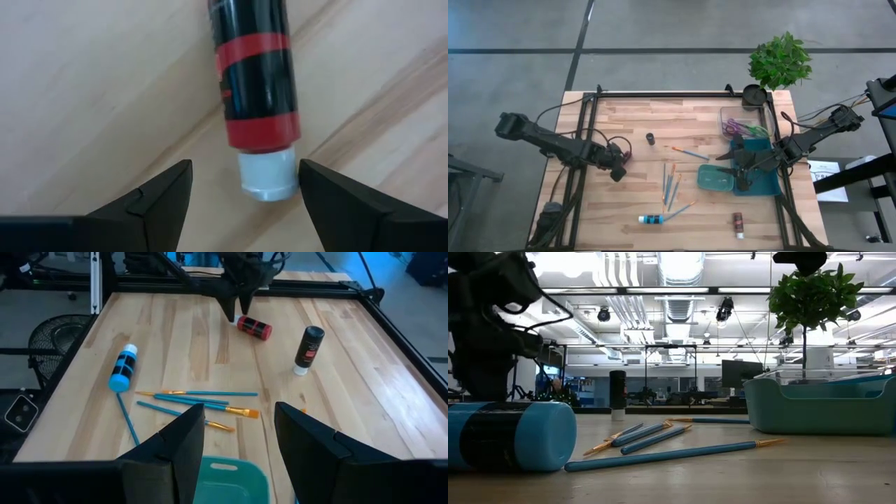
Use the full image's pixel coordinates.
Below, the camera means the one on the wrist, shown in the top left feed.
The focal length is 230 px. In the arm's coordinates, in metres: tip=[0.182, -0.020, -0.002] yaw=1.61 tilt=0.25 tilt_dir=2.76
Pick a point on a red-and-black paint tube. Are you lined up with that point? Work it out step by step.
Red-and-black paint tube: pixel (255, 77)
Going straight down, the gripper lands at: (247, 167)
Error right in the image ≈ 0.001 m
Error up in the image ≈ 0.042 m
Image right, in the arm's axes = (cos(yaw), sin(yaw)) = (cos(1.61), sin(1.61)) = (-0.039, 0.999)
Image up, in the arm's axes = (-sin(yaw), cos(yaw)) = (-0.999, -0.039)
Move = error right * image right + error up * image up = 0.001 * (-0.039, 0.999) + 0.042 * (-0.999, -0.039) = (-0.042, -0.001) m
Target = tip + move = (0.182, -0.020) + (-0.042, -0.001) = (0.140, -0.021) m
Length of the move = sqrt((-0.042)^2 + (-0.001)^2) = 0.042 m
Lined up (within 0.02 m)? 0.042 >= 0.02, so no
